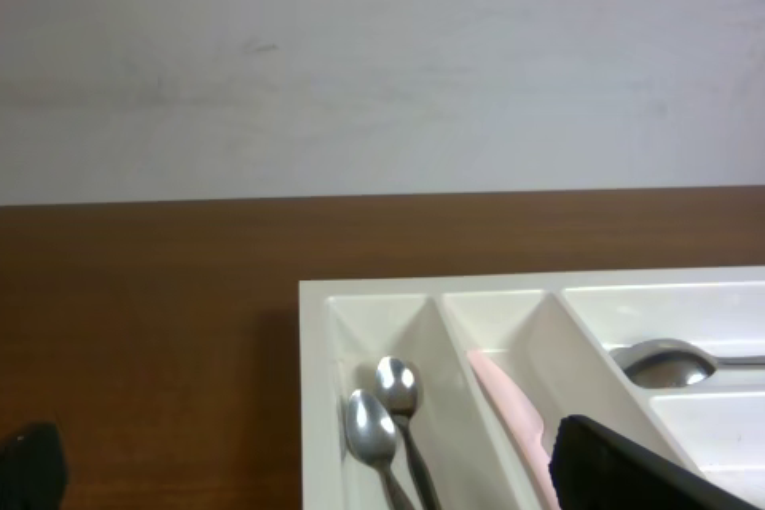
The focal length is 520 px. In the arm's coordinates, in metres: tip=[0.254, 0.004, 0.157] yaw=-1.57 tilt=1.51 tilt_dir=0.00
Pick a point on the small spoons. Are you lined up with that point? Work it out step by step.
Small spoons: at (383, 429)
Where the gripper would land if it went straight down: below the picture
Error right in the picture ~ 0.039 m
Error up in the picture ~ 0.142 m
Picture right, in the arm's axes = (cos(yaw), sin(yaw)) = (cos(-1.57), sin(-1.57)) = (0.001, -1.000)
Picture up, in the arm's axes = (-sin(yaw), cos(yaw)) = (1.000, 0.001)
Move = error right * picture right + error up * picture up = 0.039 * (0.001, -1.000) + 0.142 * (1.000, 0.001) = (0.142, -0.039) m
Goal = tip + move = (0.254, 0.004) + (0.142, -0.039) = (0.396, -0.035) m
Length of the move = sqrt(0.142**2 + (-0.039)**2) = 0.147 m
Lined up (within 0.02 m)? 0.147 >= 0.02, so no
